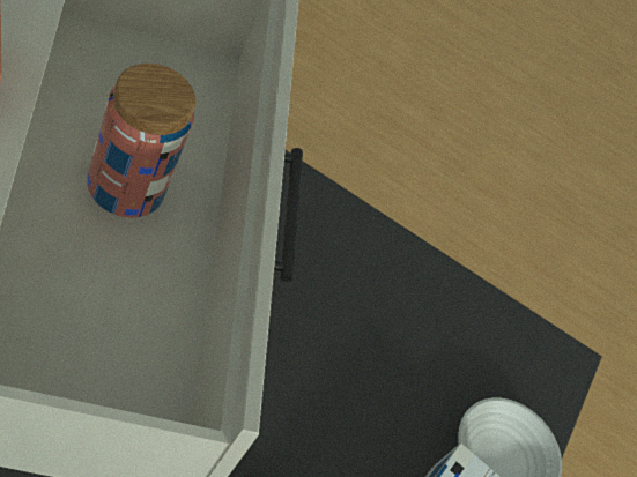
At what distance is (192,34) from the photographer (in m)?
1.059

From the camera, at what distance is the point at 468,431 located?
1123mm

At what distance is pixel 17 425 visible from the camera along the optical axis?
0.715 meters

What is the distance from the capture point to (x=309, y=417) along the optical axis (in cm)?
108.0

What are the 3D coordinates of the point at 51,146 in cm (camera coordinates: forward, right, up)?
(94.6, -24.4, 8.5)

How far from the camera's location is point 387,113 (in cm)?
239.8

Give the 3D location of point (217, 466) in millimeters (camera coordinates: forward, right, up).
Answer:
(744, -71, -162)

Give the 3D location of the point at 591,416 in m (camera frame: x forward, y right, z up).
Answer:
(2.123, 0.538, -0.352)

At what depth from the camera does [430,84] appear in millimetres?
2498

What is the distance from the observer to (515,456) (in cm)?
113.4

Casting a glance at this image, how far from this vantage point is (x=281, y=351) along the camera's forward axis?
1.111 m

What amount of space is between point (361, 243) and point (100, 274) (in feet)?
1.354

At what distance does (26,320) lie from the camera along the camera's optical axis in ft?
2.769

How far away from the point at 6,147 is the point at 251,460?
1.432ft
